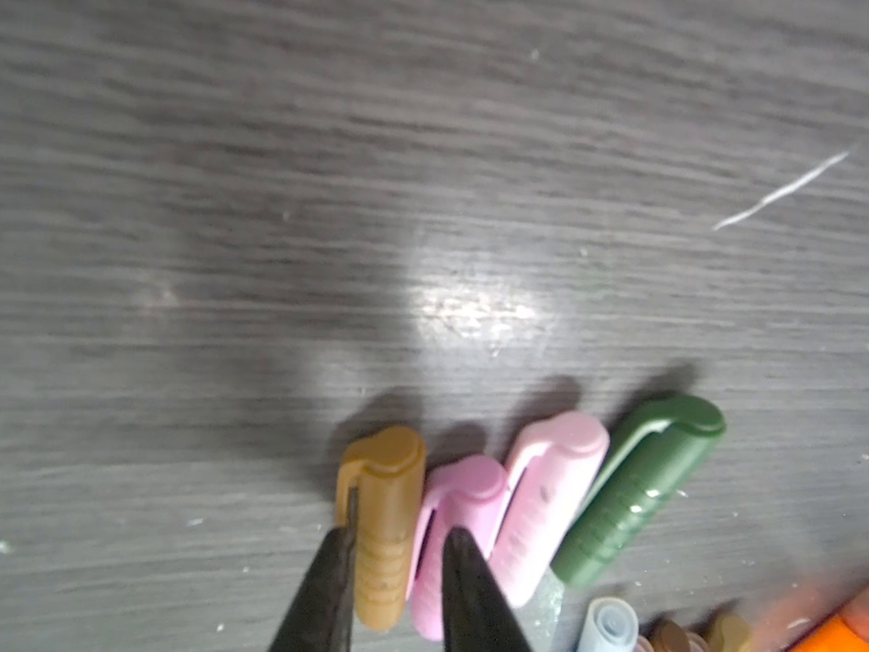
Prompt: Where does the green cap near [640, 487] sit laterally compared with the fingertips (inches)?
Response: 2.2 to the right

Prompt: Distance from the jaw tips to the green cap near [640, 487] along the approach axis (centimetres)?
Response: 1.3

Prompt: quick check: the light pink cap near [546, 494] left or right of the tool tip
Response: right

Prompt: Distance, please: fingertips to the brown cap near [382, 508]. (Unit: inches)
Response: 0.5

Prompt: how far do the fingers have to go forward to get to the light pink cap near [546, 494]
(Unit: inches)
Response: 0.3

